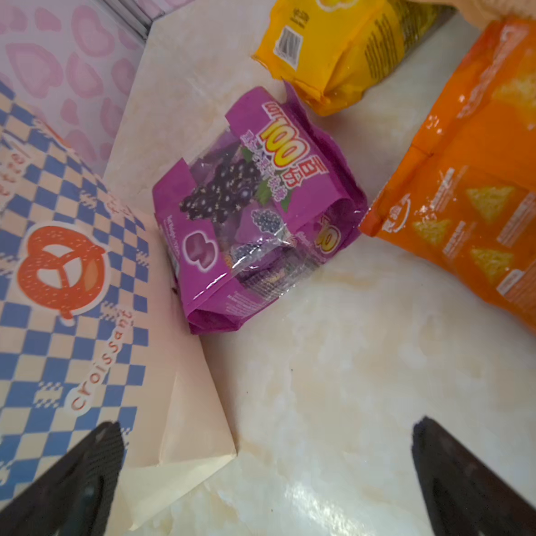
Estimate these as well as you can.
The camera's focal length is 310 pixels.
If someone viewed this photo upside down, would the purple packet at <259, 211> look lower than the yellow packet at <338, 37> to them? No
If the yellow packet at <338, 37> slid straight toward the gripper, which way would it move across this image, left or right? Left
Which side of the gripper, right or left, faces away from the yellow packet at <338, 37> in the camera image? Left
